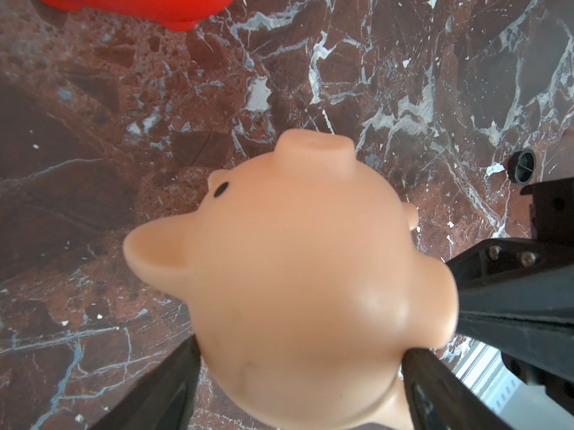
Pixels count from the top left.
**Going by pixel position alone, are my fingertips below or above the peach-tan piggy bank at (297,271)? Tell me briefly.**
In the photo, the fingertips are below the peach-tan piggy bank at (297,271).

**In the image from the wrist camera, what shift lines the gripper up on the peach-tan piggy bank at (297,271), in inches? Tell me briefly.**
Go 0.0 in to the left and 1.7 in up.

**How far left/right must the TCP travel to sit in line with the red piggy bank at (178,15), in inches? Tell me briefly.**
2.0 in to the left, roughly.

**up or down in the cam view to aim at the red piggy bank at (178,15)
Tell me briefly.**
Go up to aim at the red piggy bank at (178,15).

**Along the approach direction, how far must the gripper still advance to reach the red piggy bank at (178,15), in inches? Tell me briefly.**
2.4 in forward.

